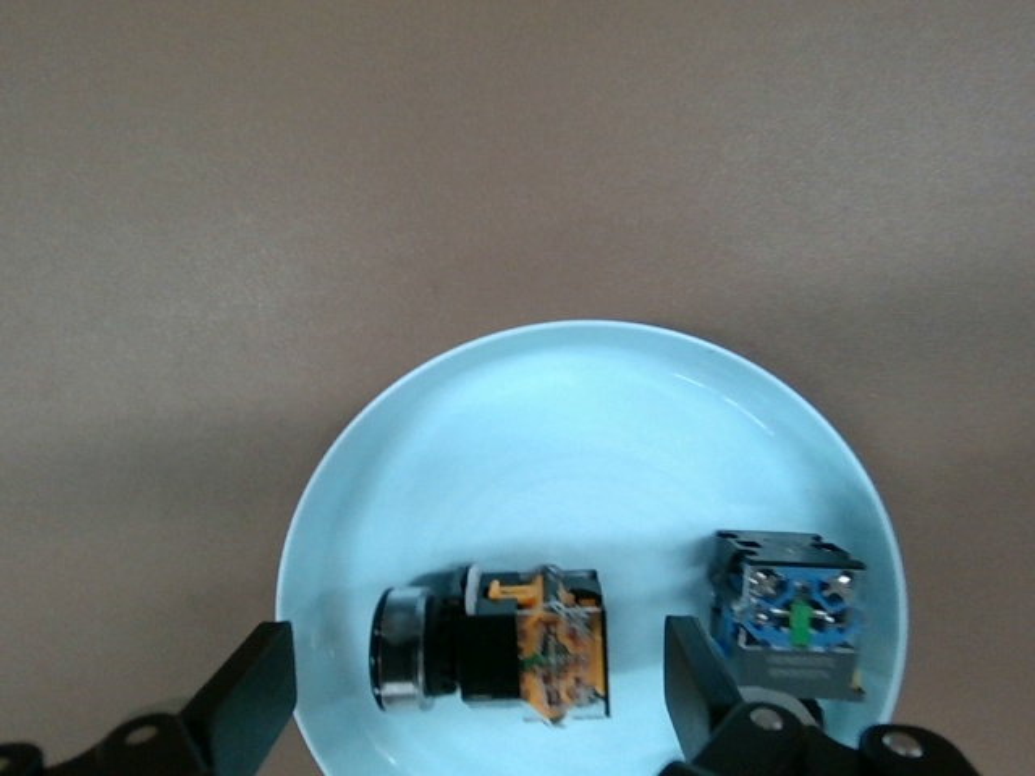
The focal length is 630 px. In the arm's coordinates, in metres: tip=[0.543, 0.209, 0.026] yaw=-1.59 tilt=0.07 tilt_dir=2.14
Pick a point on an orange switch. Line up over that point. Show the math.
Orange switch: at (494, 642)
Where the gripper would land: (488, 611)
Gap right in the image ≈ 0.002 m
Gap up in the image ≈ -0.008 m
Image right, in the arm's axes = (cos(yaw), sin(yaw)) = (cos(-1.59), sin(-1.59)) = (-0.019, -1.000)
Image up, in the arm's axes = (-sin(yaw), cos(yaw)) = (1.000, -0.019)
Move = gap right · image right + gap up · image up = 0.002 · (-0.019, -1.000) + (-0.008) · (1.000, -0.019) = (-0.008, -0.002) m
Target = tip + move = (0.543, 0.209) + (-0.008, -0.002) = (0.535, 0.207) m
Distance to move = √((-0.008)² + (-0.002)²) = 0.008 m
Lined up to begin with (within 0.02 m)? 0.008 < 0.02, so yes
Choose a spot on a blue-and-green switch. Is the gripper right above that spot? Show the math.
Blue-and-green switch: at (786, 613)
Where the gripper would land: (488, 611)
Gap right in the image ≈ 0.082 m
Gap up in the image ≈ 0.000 m
Image right, in the arm's axes = (cos(yaw), sin(yaw)) = (cos(-1.59), sin(-1.59)) = (-0.019, -1.000)
Image up, in the arm's axes = (-sin(yaw), cos(yaw)) = (1.000, -0.019)
Move = gap right · image right + gap up · image up = 0.082 · (-0.019, -1.000) + 0.000 · (1.000, -0.019) = (-0.002, -0.082) m
Target = tip + move = (0.543, 0.209) + (-0.002, -0.082) = (0.541, 0.127) m
Distance to move = √((-0.002)² + (-0.082)²) = 0.082 m
Lined up (within 0.02 m)? 0.082 ≥ 0.02, so no
